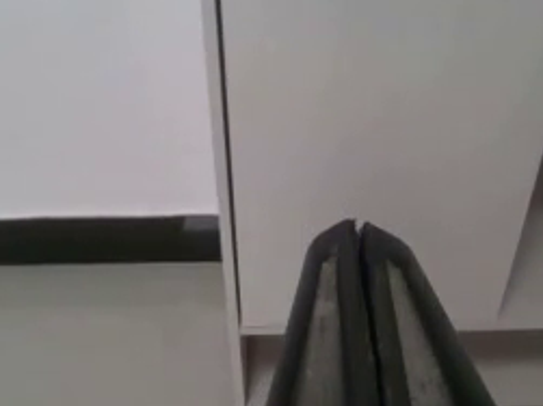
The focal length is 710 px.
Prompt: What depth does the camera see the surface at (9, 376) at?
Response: 33.5 in

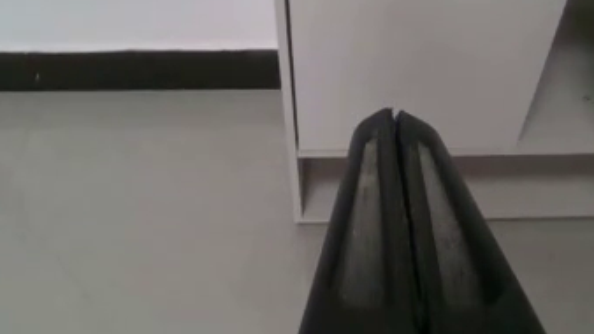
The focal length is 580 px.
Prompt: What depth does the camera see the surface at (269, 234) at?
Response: 31.6 in

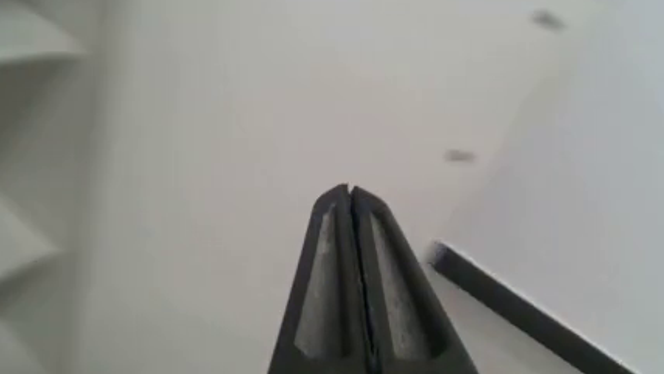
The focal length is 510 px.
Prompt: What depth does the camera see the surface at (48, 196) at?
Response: 14.7 in

